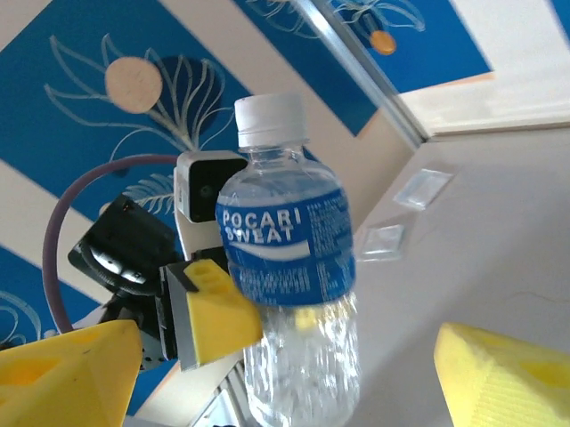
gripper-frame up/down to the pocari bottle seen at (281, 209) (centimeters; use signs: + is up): +1
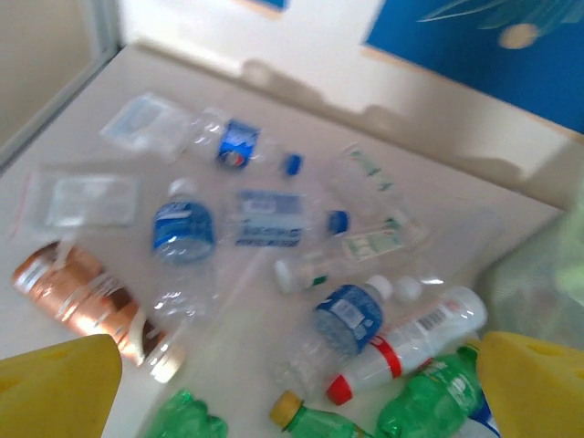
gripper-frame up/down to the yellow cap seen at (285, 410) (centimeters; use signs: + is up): -22
